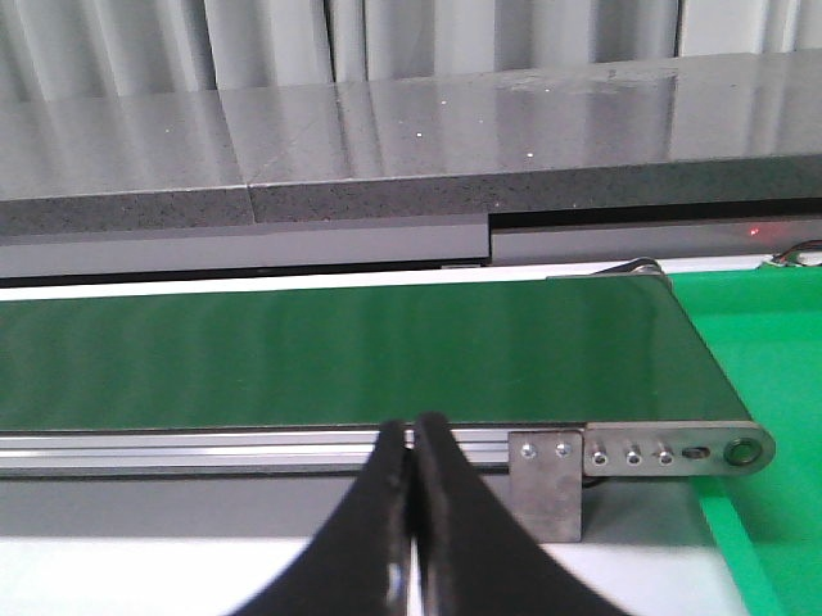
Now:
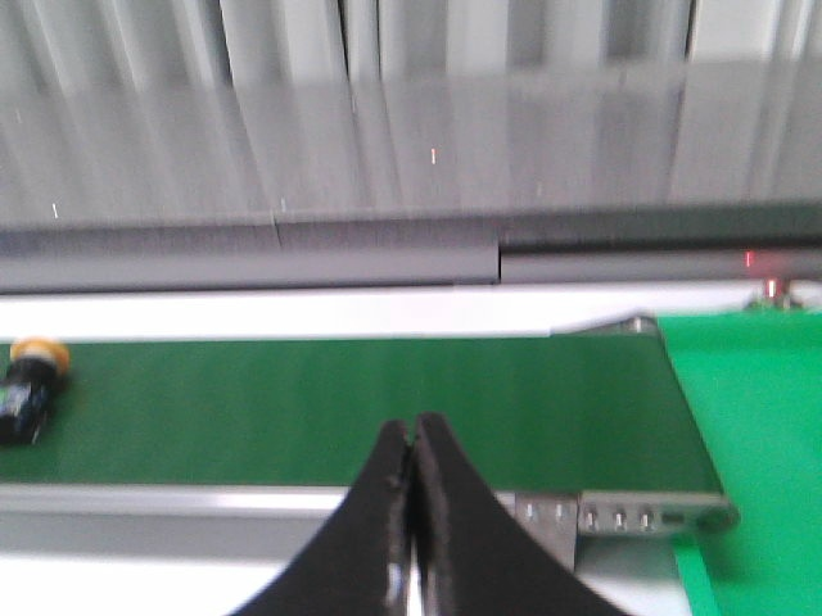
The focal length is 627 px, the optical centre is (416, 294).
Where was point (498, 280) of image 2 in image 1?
[489, 259]
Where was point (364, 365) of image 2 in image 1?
[340, 316]
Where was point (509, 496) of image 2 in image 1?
[502, 435]
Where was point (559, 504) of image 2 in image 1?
[560, 441]
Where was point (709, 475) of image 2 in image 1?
[734, 404]
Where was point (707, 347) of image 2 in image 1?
[717, 306]
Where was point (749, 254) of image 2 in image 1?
[756, 218]
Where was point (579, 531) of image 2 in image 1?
[586, 472]
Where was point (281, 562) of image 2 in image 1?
[242, 531]
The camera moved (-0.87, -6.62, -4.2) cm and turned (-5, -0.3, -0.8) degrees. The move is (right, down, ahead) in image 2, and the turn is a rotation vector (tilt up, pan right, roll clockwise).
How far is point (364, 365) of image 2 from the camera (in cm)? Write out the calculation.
Same point in image 1: (340, 316)
Lens distortion: small
Without the rotation = (340, 316) rotated by (5, 0.3, 0.8) degrees = (343, 260)
Shift in y = 260 - 365 = -105 px
Pixels from centre = 260 - 294 = -34 px
Depth = (focal length × move down - pixels from centre × move ahead) / shift = (627 × (-6.62) - (-34) × (-4.2)) / (-105) = (-4150.74 - 142.8) / (-105) = -4293.54 / (-105) = 40.9 cm
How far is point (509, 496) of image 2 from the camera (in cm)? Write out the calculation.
Same point in image 1: (502, 435)
Lens distortion: small
Without the rotation = (502, 435) rotated by (5, 0.3, 0.8) degrees = (502, 380)
Shift in y = 380 - 496 = -116 px
Pixels from centre = 380 - 294 = 86 px
Depth = (focal length × move down - pixels from centre × move ahead) / shift = (627 × (-6.62) - 86 × (-4.2)) / (-116) = (-4150.74 - (-361.2)) / (-116) = -3789.54 / (-116) = 32.7 cm
